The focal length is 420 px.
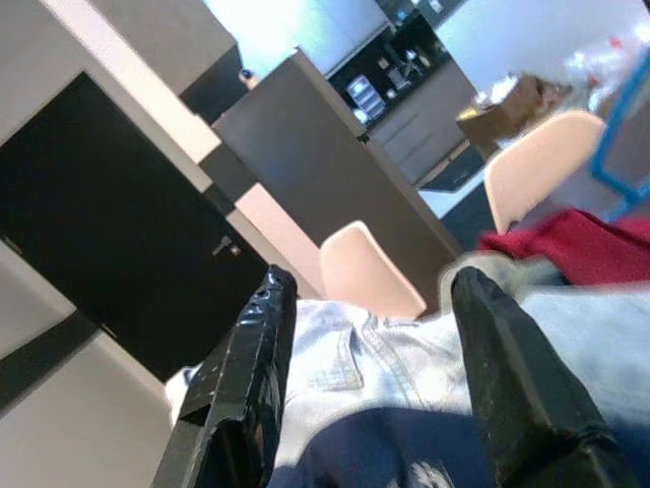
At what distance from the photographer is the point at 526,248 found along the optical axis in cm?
23.4

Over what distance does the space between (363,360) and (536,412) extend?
176 mm

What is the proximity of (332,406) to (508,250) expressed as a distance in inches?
5.44

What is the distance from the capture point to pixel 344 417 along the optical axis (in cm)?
19.0

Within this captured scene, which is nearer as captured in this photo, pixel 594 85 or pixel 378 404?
pixel 378 404

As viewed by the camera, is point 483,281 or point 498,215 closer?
point 483,281

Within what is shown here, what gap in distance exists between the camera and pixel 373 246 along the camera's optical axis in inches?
42.40

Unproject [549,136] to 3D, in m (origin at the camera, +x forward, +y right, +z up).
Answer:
(0.835, 0.451, 0.213)

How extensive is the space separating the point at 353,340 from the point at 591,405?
18.8 centimetres

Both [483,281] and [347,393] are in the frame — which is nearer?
[483,281]

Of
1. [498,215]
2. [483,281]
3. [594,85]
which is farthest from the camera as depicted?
[594,85]

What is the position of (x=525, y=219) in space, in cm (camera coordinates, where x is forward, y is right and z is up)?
(64.6, 31.0, 3.6)

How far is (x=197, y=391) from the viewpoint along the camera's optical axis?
69mm

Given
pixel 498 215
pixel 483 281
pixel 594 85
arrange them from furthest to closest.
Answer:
pixel 594 85, pixel 498 215, pixel 483 281

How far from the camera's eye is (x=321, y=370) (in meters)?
0.248

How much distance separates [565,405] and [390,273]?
3.348 ft

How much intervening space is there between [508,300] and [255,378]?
2.10 inches

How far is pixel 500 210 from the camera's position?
34.06 inches

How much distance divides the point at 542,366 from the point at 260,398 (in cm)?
4.8

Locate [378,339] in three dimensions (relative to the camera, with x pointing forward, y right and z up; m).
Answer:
(0.231, 0.028, -0.054)

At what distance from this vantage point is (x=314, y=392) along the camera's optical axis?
23.5 cm

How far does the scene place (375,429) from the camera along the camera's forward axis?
0.181 metres

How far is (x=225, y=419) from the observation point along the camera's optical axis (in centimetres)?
6.2
